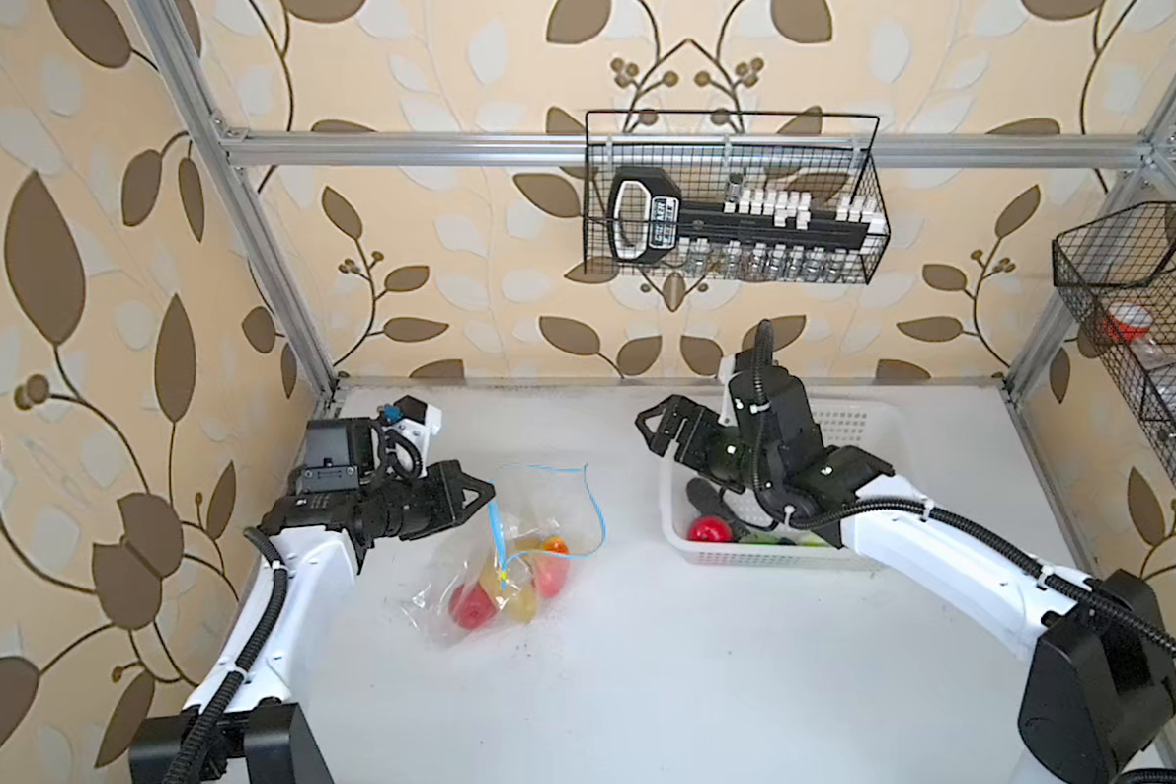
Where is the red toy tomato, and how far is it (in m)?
(710, 529), 0.966 m
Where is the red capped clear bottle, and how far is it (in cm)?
(1128, 323), 82.1 cm
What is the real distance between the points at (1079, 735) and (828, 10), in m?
0.775
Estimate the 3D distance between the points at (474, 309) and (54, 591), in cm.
65.2
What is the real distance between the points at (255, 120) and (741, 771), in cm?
99.8
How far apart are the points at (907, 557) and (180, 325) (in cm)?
86.4
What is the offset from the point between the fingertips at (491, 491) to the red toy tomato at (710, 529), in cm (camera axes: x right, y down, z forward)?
26.7, 5.7, 12.9
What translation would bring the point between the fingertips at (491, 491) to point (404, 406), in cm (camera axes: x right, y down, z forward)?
-8.0, -9.3, -6.7
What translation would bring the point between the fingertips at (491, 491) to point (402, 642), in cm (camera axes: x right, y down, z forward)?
-12.6, 19.3, 7.6
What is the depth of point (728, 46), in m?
0.853
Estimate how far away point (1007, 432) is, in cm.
116.5
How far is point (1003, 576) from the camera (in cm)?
51.1
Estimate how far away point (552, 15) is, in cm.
83.2
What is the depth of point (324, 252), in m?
1.074
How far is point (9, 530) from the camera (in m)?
0.641
